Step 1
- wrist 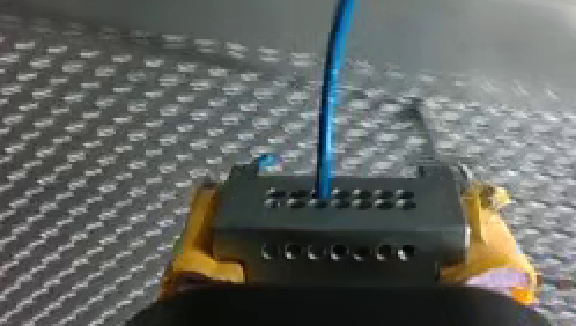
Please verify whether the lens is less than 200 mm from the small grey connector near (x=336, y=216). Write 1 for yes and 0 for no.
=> 1
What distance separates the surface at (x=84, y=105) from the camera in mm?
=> That's 460 mm.
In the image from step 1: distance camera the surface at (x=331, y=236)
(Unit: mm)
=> Around 115 mm.
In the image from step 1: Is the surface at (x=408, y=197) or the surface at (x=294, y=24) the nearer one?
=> It's the surface at (x=408, y=197).
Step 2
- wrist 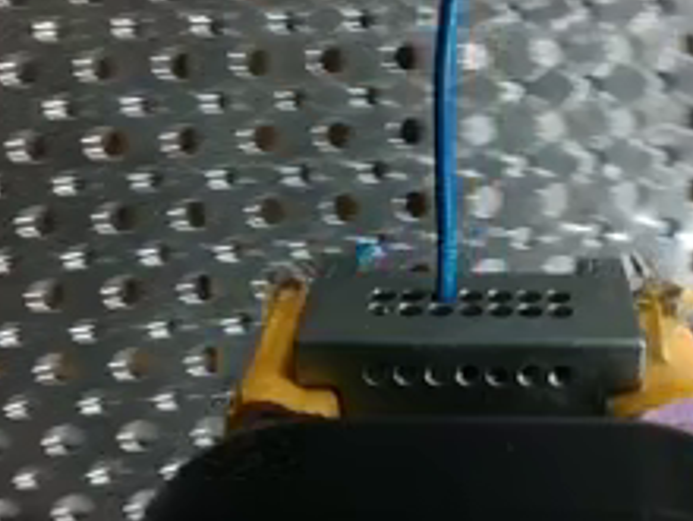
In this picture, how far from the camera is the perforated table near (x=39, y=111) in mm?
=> Maybe 263 mm.
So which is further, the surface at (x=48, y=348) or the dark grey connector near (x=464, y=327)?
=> the surface at (x=48, y=348)
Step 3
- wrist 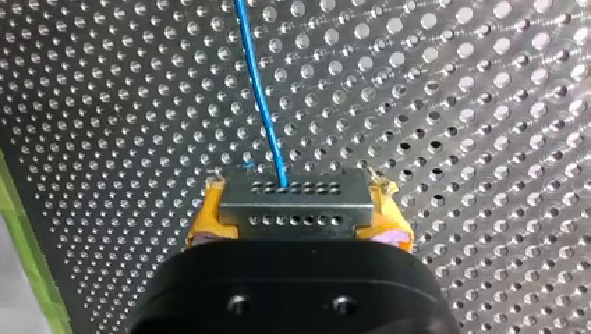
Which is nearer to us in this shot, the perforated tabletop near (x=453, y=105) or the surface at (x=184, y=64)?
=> The perforated tabletop near (x=453, y=105) is nearer.
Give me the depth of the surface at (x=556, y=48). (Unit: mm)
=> The camera is 236 mm from the surface at (x=556, y=48).
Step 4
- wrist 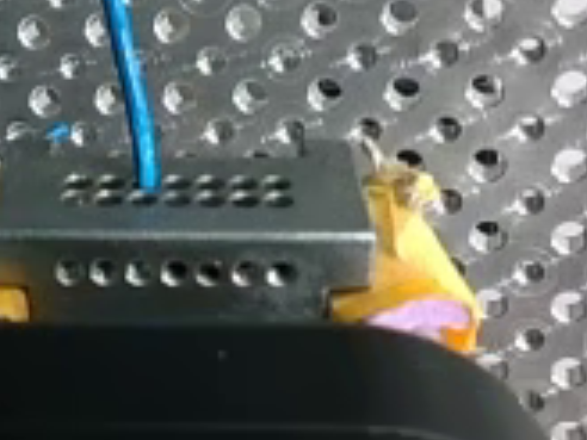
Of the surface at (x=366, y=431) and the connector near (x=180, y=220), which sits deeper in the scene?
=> I think the connector near (x=180, y=220).
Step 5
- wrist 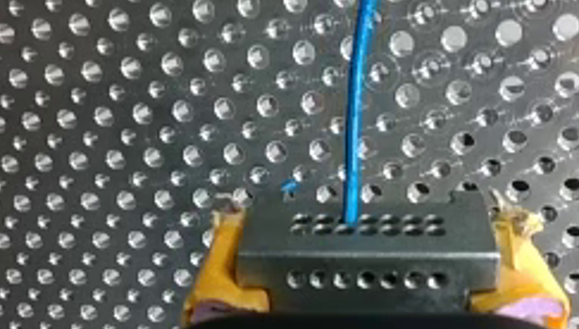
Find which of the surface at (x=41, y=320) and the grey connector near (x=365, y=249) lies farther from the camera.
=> the surface at (x=41, y=320)
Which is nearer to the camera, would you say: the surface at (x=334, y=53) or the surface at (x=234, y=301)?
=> The surface at (x=234, y=301) is the nearer one.
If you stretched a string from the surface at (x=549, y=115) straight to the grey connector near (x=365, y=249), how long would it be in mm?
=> Roughly 170 mm in a straight line.
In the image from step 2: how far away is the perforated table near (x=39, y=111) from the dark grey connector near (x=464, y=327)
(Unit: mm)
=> Somewhere around 180 mm.
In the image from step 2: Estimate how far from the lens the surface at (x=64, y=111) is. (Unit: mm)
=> It's 264 mm away.
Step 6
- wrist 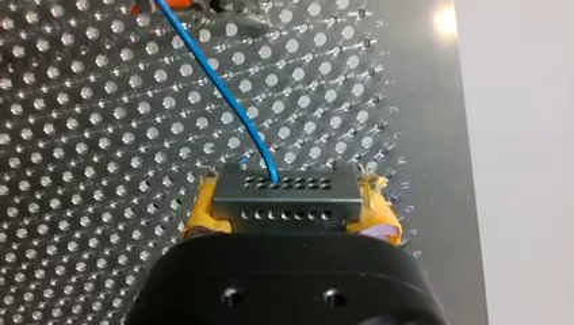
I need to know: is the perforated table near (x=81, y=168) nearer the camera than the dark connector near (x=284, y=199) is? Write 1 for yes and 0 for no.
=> 0
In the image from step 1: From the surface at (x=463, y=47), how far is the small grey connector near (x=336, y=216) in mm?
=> It comes to 334 mm.
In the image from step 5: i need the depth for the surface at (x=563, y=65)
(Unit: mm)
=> Roughly 250 mm from the viewpoint.
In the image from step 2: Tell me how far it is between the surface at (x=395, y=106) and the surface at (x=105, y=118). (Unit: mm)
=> Around 77 mm, point to point.
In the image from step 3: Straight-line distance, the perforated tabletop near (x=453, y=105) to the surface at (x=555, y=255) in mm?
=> It comes to 127 mm.
